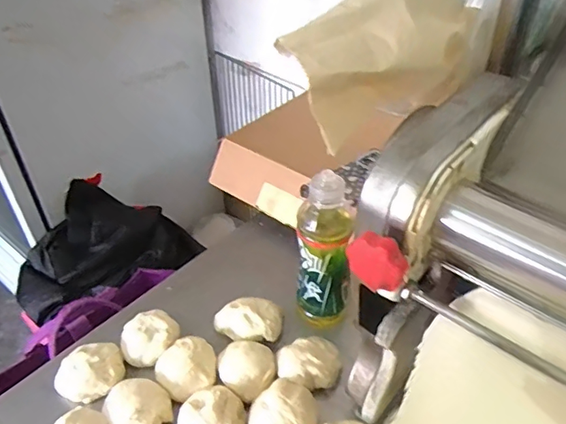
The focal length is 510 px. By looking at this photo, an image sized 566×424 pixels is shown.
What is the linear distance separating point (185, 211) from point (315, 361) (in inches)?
36.12

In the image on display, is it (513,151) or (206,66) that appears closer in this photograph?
(513,151)

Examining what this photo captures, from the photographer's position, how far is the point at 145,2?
43.81 inches

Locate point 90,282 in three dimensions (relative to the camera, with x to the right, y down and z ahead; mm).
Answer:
(-396, 144, 1071)

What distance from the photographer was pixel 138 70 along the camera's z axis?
1.240 m

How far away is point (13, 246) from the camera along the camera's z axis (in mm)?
1605

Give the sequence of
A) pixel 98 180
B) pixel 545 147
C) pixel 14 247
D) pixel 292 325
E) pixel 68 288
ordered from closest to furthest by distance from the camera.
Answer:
pixel 545 147 → pixel 292 325 → pixel 68 288 → pixel 98 180 → pixel 14 247

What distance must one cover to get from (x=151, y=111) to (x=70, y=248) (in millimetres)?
447

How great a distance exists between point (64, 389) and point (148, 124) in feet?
2.905

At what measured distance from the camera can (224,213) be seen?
153.9 cm

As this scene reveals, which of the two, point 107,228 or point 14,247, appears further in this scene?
point 14,247

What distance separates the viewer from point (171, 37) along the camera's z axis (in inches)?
48.28

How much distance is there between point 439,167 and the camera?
14.16 inches

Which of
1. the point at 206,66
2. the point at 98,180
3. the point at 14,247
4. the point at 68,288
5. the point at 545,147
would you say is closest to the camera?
the point at 545,147

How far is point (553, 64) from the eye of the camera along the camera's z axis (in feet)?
1.498

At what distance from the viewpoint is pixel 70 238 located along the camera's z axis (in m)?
1.090

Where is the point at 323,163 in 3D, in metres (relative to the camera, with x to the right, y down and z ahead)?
(0.078, -0.094, 0.983)

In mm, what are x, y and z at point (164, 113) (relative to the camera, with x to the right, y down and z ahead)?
(-317, -266, 1378)

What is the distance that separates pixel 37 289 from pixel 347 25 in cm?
94.1

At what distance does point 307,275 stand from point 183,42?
2.753 feet

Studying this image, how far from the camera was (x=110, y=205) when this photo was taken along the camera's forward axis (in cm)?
115.9

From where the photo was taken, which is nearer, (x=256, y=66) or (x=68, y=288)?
(x=68, y=288)

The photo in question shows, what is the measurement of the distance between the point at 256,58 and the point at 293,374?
876mm
